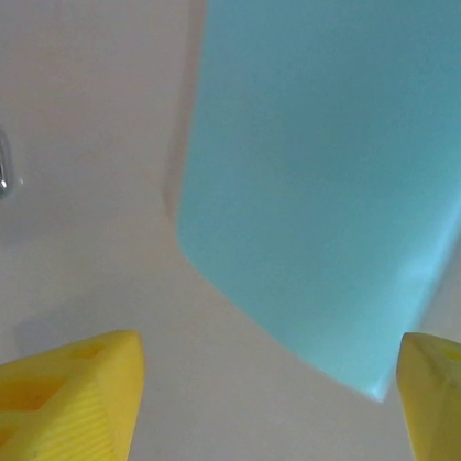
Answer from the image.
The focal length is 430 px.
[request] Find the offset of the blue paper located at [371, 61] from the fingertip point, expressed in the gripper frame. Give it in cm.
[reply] 2.7 cm to the right, 5.3 cm up, 5.3 cm forward
